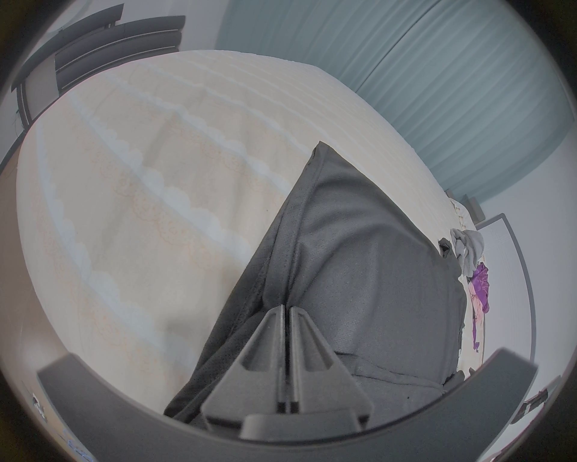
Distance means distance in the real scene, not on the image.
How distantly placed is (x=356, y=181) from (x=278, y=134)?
0.122 metres

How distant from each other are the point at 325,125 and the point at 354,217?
19.6 cm

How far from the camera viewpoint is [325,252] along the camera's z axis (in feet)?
0.454

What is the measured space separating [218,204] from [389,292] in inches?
8.11

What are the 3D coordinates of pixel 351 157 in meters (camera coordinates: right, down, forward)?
(0.106, -0.125, 0.238)

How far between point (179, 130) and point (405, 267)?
330 millimetres

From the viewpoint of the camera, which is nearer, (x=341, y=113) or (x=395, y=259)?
(x=395, y=259)

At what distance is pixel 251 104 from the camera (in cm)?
18.6

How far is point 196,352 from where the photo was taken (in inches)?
2.76

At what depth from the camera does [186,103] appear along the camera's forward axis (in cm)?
13.6

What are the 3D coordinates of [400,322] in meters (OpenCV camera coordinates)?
(0.140, 0.114, 0.152)

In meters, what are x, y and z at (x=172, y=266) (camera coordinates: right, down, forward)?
(-0.072, 0.022, 0.083)

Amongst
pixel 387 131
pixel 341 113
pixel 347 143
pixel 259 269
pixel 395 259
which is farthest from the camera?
pixel 387 131

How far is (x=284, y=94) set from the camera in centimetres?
24.9

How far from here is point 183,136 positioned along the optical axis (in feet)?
0.389

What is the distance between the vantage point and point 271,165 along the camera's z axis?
152mm

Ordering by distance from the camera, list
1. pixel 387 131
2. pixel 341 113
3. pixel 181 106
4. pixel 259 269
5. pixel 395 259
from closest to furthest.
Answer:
pixel 259 269 < pixel 181 106 < pixel 395 259 < pixel 341 113 < pixel 387 131

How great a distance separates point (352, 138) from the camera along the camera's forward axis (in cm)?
28.4

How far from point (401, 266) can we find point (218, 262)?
231mm

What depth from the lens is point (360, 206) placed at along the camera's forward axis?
0.623 ft

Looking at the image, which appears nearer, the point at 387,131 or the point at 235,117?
the point at 235,117
